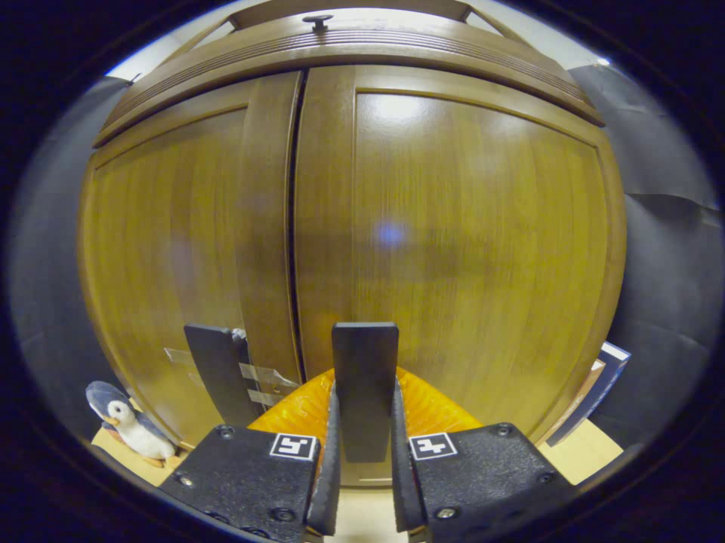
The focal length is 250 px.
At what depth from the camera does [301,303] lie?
0.135m

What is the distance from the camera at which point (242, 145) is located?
113 mm

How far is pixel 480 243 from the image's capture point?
0.139 metres

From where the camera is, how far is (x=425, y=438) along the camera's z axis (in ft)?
0.204

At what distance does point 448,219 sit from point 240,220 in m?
0.121

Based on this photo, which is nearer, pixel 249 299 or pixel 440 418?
pixel 440 418

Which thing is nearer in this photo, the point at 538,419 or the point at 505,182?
the point at 505,182

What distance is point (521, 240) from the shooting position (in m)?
0.138

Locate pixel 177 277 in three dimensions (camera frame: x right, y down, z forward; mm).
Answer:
(-138, 4, 142)

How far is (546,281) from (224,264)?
9.03 inches

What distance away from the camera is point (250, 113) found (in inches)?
4.18

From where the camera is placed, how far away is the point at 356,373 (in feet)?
0.367

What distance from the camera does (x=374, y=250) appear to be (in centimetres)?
13.9

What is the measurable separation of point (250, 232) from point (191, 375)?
170 millimetres

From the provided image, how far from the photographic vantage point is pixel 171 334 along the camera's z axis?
152mm

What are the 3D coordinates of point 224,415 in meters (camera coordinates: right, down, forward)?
(-0.101, 0.118, 0.125)

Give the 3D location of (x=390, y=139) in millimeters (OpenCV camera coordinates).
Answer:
(17, -90, 125)

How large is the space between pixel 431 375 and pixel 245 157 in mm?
208

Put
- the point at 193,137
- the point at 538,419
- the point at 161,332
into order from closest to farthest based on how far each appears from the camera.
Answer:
the point at 193,137 → the point at 161,332 → the point at 538,419

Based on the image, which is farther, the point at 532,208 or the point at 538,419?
the point at 538,419

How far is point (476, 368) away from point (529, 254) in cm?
10.5

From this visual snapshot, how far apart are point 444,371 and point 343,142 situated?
18.6cm

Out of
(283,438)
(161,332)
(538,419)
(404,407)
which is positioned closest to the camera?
(283,438)
